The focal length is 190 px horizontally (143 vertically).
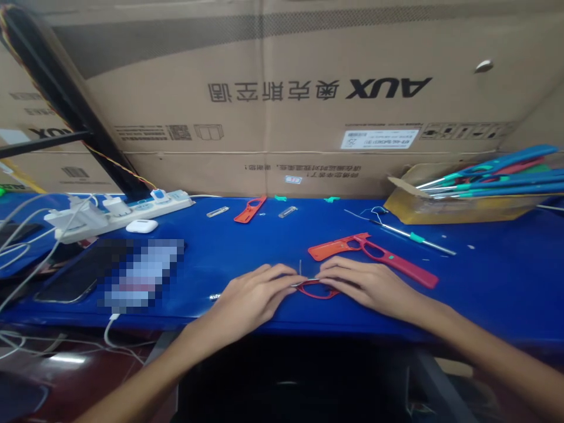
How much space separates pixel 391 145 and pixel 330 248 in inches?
12.73

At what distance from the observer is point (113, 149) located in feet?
1.402

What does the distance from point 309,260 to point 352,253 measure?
8.7 centimetres

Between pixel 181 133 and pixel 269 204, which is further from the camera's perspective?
pixel 269 204

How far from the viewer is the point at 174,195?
48.7 centimetres

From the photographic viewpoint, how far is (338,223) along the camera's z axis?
17.87 inches

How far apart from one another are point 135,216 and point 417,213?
643 mm

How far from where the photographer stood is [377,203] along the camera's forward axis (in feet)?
1.767

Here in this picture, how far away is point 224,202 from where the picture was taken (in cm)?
51.1

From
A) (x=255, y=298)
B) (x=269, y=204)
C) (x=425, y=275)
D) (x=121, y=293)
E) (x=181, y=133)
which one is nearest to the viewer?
(x=255, y=298)

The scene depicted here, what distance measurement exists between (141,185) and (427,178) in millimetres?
753

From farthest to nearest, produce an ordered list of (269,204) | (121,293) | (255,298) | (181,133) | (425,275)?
(269,204), (181,133), (425,275), (121,293), (255,298)

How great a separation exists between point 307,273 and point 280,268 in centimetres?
6.1

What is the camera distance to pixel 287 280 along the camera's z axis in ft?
0.880

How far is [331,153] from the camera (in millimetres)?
442

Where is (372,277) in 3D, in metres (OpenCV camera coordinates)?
(0.116, 0.114, 0.254)

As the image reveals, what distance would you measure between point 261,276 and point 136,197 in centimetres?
51.7

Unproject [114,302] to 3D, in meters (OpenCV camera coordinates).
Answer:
(-0.256, 0.185, 0.270)

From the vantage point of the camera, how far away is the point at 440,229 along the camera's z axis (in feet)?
1.502

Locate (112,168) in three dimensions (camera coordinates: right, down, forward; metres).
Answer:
(-0.438, -0.145, 0.458)

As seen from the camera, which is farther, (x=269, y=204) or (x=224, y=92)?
(x=269, y=204)

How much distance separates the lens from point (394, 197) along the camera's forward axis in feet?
1.611

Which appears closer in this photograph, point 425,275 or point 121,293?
point 121,293
